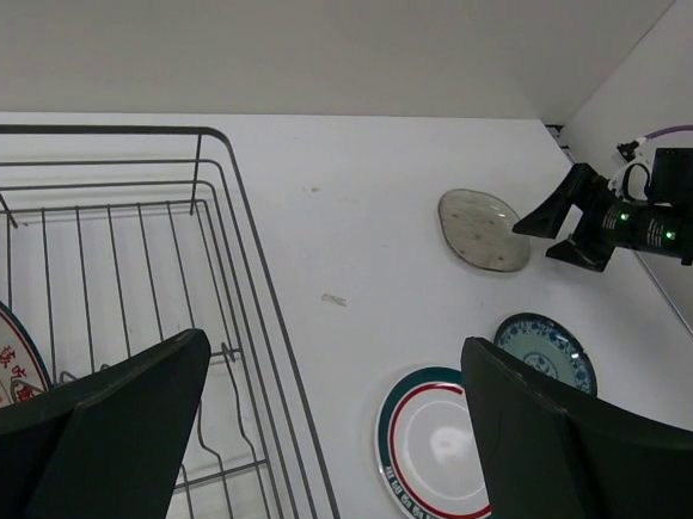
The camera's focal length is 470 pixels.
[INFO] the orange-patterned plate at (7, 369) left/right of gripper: left
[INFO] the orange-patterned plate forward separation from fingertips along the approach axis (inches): 3.7
